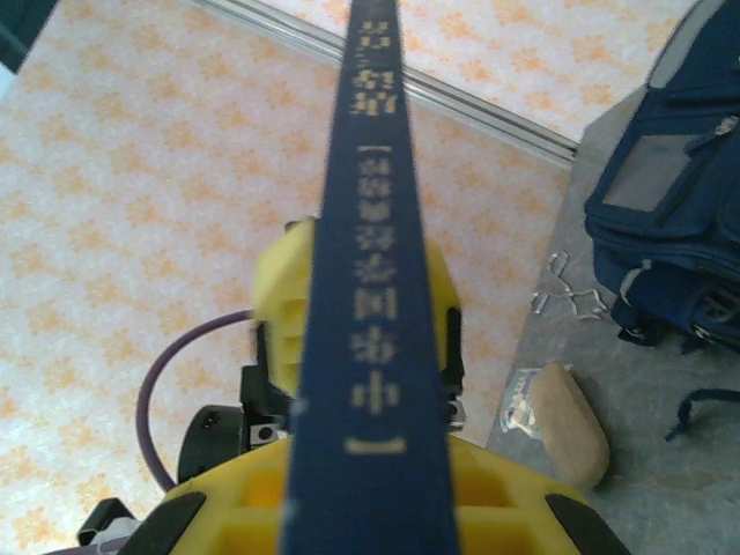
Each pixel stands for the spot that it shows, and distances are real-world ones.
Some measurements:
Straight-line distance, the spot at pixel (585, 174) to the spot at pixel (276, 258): 27.0 inches.
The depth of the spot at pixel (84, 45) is 30.1 inches.
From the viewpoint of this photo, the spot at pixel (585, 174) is 28.1 inches away.
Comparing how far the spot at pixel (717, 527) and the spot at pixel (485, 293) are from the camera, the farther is the spot at pixel (485, 293).
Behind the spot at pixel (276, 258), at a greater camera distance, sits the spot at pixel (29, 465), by 20.4 inches.
